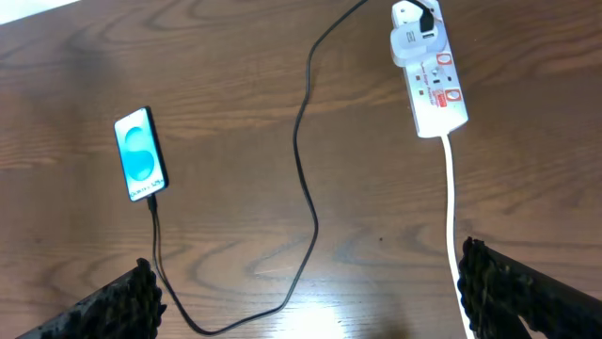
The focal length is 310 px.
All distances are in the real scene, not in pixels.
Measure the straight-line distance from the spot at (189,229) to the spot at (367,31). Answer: Around 423 millimetres.
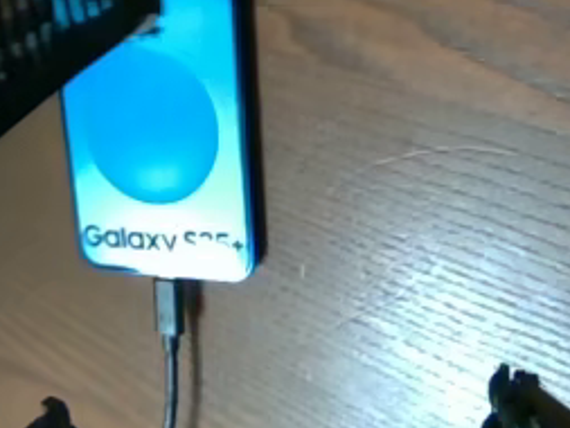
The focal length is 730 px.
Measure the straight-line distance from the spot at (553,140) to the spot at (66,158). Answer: Around 196 millimetres.
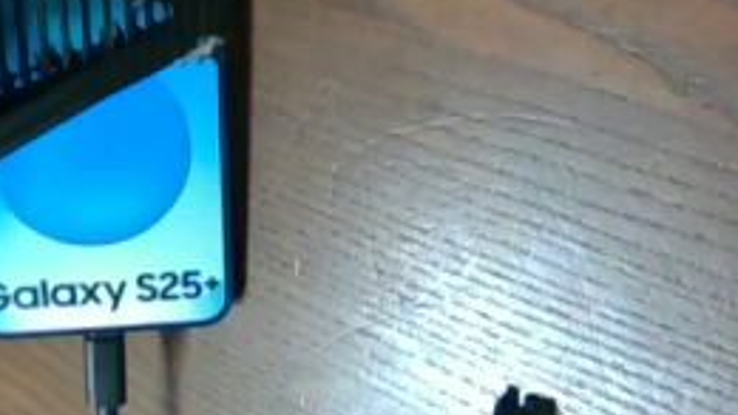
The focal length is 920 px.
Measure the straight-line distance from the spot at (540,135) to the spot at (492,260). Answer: Around 33 millimetres.
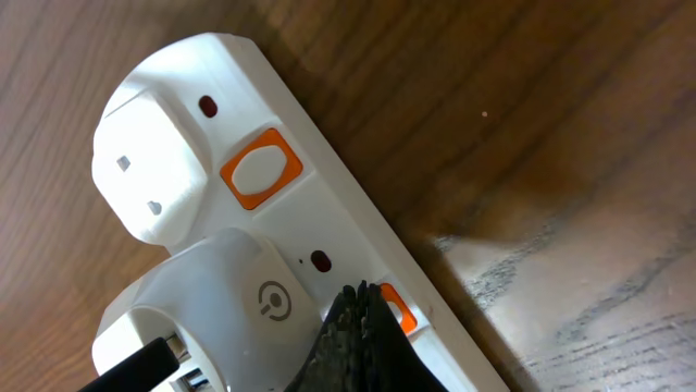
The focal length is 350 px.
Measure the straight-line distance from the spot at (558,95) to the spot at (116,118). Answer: Around 127 millimetres.
